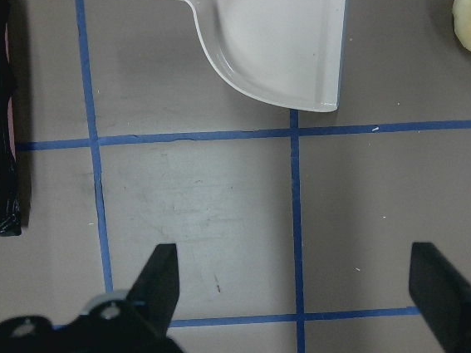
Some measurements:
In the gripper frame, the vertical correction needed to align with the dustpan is 138 mm up.
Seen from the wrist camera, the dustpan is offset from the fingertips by 16 mm to the left.
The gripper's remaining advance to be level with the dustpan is 314 mm.
